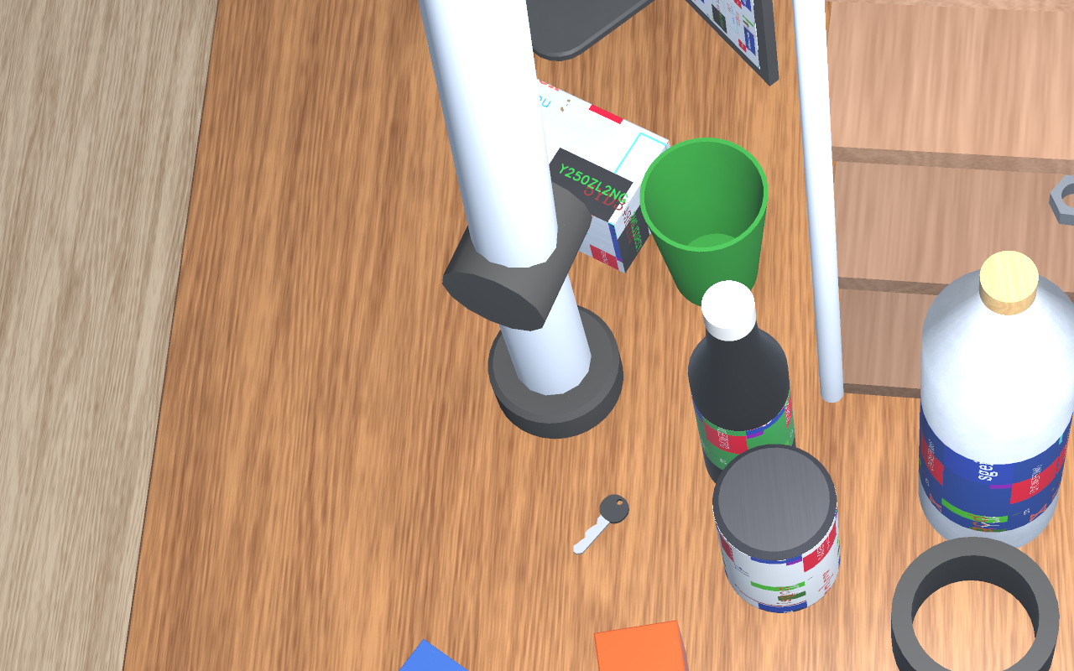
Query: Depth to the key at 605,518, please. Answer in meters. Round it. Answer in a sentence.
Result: I'd say 1.5 meters.
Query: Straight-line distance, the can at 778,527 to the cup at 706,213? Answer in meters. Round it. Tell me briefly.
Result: Estimated: 0.3 meters.
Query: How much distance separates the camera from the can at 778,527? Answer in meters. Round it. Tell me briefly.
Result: Roughly 1.4 meters from the viewpoint.
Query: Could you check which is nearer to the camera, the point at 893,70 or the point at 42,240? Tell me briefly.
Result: Closer: the point at 893,70
